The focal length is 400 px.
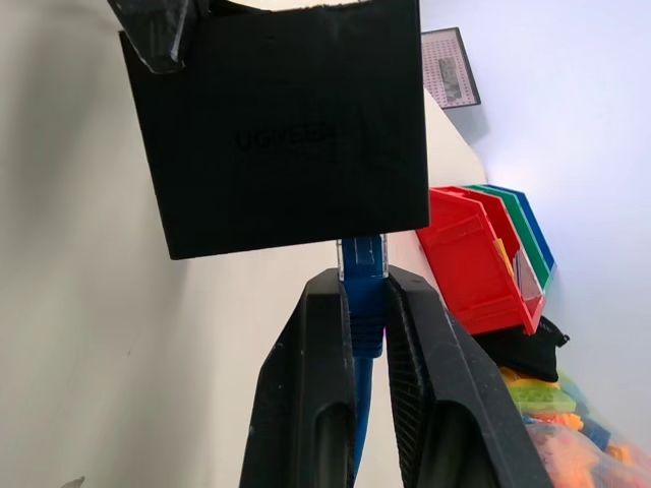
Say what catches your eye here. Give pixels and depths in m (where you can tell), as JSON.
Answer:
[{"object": "small black box", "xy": [280, 127], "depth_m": 0.082}, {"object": "blue Ethernet cable", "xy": [362, 296]}]

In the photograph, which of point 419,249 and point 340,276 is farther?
point 419,249

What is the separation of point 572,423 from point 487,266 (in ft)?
0.647

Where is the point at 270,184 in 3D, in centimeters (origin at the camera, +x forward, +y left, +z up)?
(8.5, 1.1, 1.2)

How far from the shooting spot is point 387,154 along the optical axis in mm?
83

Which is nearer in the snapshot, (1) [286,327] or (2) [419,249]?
(1) [286,327]

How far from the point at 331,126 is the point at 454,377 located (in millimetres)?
52

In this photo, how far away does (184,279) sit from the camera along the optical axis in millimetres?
201

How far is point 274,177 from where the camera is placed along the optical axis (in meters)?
0.084

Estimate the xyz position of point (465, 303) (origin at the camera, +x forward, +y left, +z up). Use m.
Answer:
(0.529, -0.190, -0.080)

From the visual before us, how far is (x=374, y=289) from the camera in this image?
8.9 centimetres

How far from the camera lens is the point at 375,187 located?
0.279ft

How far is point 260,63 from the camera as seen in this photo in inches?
3.11

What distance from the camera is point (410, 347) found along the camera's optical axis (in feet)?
0.220

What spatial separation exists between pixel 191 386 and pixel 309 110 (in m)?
0.150

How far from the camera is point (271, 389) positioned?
0.211ft

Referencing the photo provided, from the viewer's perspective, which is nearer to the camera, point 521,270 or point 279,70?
point 279,70

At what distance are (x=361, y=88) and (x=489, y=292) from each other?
47.9 cm
